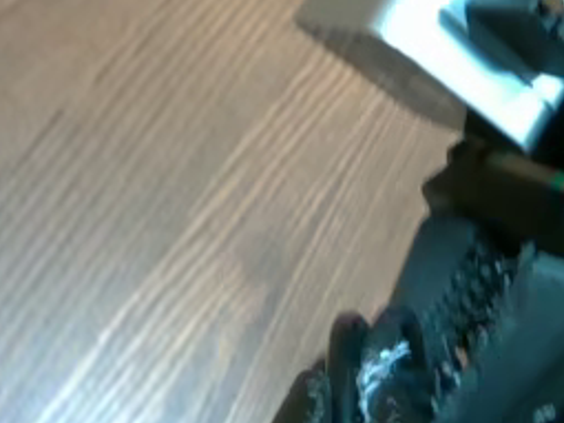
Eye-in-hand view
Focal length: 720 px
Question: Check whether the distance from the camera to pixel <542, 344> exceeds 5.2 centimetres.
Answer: Yes.

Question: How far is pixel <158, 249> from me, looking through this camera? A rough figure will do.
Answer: 48 centimetres.

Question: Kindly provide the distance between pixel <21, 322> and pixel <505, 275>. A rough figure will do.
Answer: 36 centimetres.

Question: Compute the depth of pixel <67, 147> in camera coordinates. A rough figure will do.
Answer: 50 centimetres.

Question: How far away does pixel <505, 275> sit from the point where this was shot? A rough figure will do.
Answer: 15 centimetres.

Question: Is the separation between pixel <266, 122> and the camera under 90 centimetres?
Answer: Yes.

